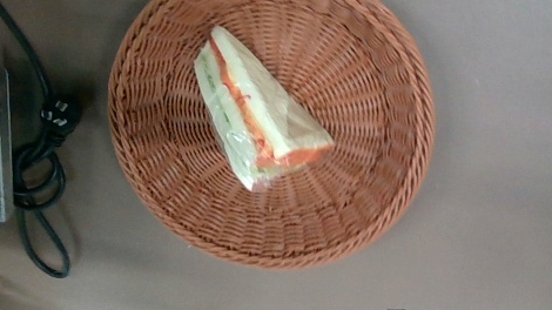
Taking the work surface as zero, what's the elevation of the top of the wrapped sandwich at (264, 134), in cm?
13.2 cm

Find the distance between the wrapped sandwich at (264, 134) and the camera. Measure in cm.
34.1 cm

